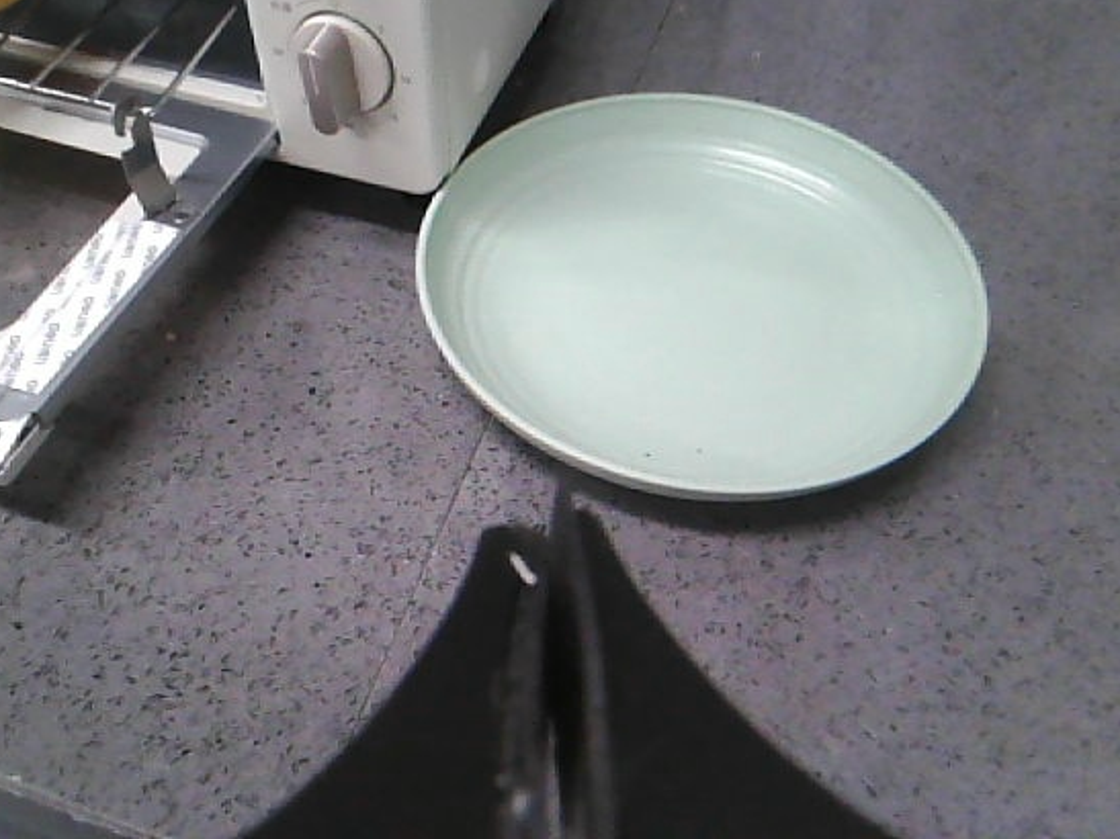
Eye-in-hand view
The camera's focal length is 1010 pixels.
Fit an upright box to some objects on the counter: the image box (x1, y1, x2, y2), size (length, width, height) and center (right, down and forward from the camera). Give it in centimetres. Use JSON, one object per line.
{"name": "light green plate", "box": [418, 94, 989, 499], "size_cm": [18.6, 18.6, 2.6], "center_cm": [4.9, -4.9, 36.4]}

